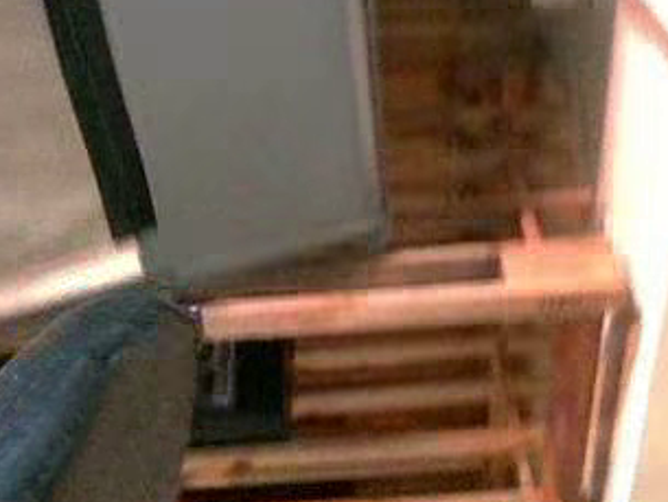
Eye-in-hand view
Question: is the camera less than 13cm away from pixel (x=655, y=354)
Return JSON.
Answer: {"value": false}

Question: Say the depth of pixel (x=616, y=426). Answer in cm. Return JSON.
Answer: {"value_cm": 38.9}

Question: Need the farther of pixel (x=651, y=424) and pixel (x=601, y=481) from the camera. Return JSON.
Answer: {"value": "pixel (x=601, y=481)"}

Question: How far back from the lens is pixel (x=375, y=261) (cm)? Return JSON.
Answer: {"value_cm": 38.6}

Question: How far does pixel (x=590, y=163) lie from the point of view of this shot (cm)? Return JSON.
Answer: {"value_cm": 38.3}

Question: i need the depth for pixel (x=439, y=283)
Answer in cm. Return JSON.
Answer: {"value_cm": 39.6}

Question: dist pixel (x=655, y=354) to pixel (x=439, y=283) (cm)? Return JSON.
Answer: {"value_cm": 10.4}

